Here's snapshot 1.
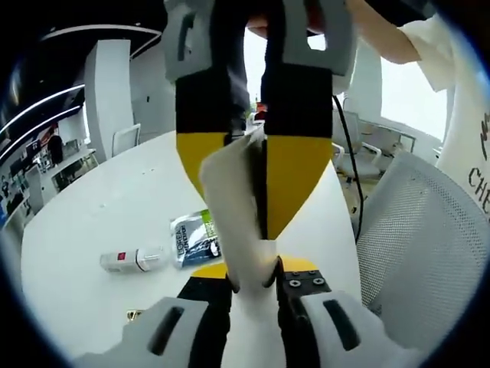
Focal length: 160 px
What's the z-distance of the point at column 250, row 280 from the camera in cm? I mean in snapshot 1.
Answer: 7.1 cm.
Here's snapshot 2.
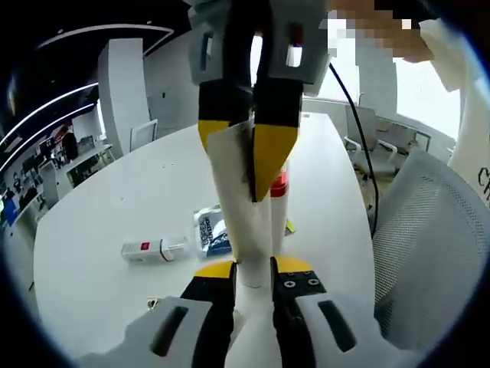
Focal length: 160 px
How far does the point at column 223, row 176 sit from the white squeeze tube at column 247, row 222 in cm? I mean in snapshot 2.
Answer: 3.7 cm.
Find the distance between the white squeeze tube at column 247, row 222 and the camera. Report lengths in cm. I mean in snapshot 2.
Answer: 10.1 cm.
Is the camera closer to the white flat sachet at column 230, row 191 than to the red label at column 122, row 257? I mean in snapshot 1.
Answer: Yep.
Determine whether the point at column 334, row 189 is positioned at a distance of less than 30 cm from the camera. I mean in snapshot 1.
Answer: Nope.
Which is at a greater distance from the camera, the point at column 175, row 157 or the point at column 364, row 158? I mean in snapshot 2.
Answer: The point at column 364, row 158.
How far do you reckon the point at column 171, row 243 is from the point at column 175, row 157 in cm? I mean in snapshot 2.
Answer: 48.5 cm.
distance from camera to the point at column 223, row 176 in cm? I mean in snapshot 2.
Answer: 8.0 cm.
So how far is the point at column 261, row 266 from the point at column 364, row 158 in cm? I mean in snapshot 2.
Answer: 162.4 cm.
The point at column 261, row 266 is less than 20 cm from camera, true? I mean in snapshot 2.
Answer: Yep.
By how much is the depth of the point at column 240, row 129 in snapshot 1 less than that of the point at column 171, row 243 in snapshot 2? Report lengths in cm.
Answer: 14.8 cm.
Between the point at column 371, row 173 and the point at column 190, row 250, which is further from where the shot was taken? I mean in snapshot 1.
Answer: The point at column 371, row 173.
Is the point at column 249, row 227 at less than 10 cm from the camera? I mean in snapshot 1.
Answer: Yep.
